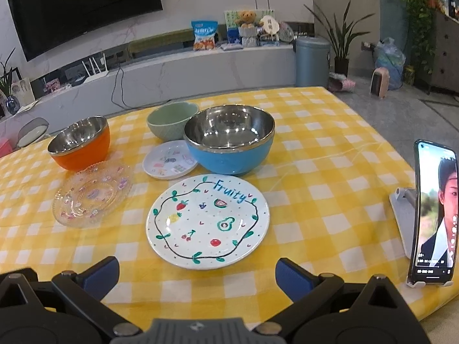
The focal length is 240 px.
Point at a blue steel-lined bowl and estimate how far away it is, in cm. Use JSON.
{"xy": [229, 139], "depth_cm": 34.3}
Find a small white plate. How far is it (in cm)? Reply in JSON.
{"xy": [170, 160], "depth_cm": 38.8}
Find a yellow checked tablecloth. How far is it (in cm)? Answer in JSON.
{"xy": [315, 184], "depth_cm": 30.2}
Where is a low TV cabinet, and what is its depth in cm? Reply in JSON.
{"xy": [170, 71], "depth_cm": 147.7}
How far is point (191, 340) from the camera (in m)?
0.051
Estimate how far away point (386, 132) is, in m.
1.007
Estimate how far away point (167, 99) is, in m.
1.627
